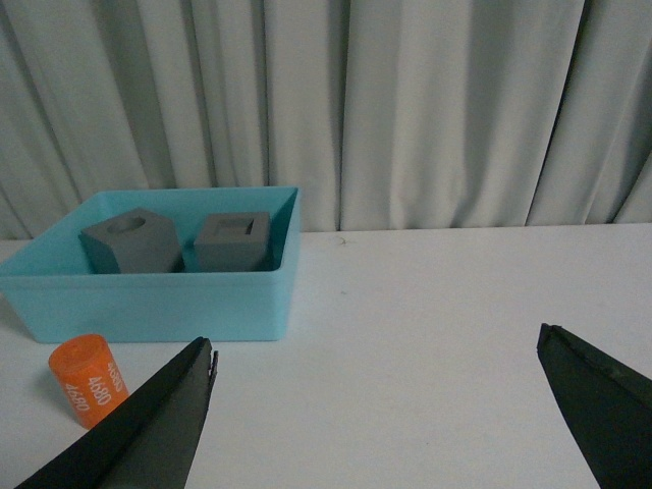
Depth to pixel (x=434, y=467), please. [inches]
13.5 inches
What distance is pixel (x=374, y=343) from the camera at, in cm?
47.1 centimeters
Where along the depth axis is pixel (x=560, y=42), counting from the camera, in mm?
535 millimeters
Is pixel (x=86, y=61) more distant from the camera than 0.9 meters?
nope
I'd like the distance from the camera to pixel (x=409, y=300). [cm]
53.8 centimeters
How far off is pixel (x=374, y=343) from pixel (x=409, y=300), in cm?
9.6 centimeters
